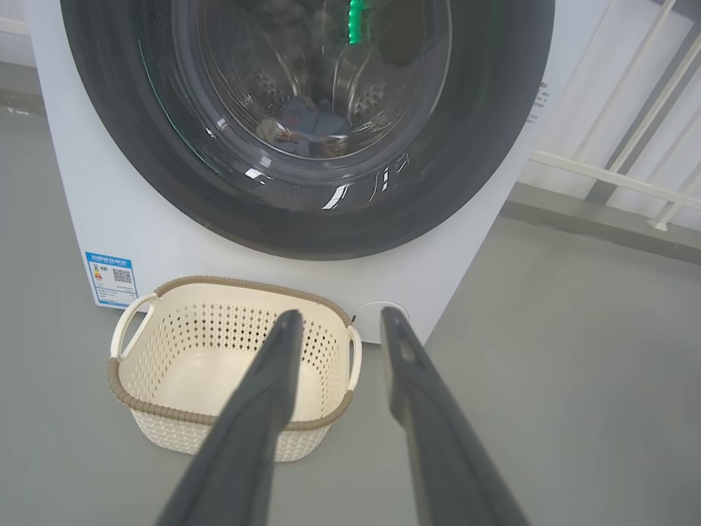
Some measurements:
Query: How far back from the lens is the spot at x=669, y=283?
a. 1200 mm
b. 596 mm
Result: a. 1200 mm
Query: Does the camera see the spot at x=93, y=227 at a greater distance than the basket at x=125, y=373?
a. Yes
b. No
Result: a. Yes
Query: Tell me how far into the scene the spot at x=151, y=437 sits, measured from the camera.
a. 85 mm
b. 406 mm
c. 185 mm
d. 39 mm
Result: b. 406 mm
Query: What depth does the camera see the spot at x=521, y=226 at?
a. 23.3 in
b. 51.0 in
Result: b. 51.0 in
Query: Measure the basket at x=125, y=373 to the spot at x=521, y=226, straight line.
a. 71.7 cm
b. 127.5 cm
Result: b. 127.5 cm
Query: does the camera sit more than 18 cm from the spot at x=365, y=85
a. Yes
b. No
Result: a. Yes
